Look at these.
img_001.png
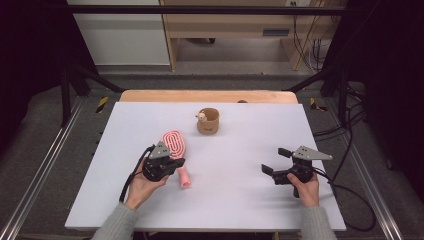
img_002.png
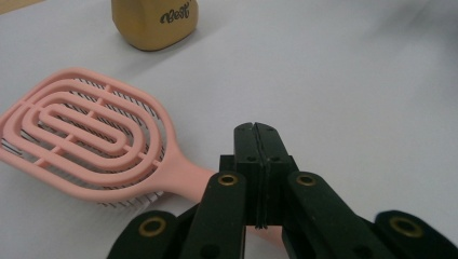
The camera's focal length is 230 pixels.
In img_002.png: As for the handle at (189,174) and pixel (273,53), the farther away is pixel (273,53).
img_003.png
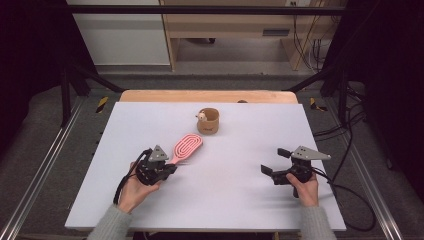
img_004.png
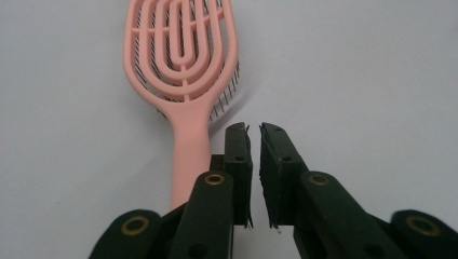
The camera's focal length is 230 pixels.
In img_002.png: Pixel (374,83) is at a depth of 226 mm.
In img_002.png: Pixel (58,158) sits 126 mm from the camera.
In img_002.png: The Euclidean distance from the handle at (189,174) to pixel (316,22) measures 249 mm.
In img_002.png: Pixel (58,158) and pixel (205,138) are 92 mm apart.
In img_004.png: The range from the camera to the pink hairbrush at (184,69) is 142 mm.
